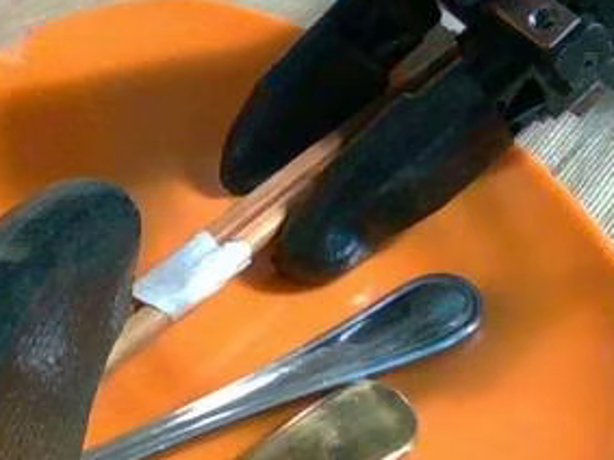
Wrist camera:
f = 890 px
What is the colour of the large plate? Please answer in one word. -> Orange
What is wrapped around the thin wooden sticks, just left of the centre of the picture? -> It is a whitish strip that resembles a piece of tape or paper.
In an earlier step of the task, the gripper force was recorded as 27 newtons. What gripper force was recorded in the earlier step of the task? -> The recorded gripper force was 27 newtons.
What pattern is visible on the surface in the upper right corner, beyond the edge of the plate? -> The surface shows a pattern of fine, narrow stripes.
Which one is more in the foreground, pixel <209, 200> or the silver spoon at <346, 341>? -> the silver spoon at <346, 341>
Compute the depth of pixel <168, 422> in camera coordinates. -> 18.2 cm
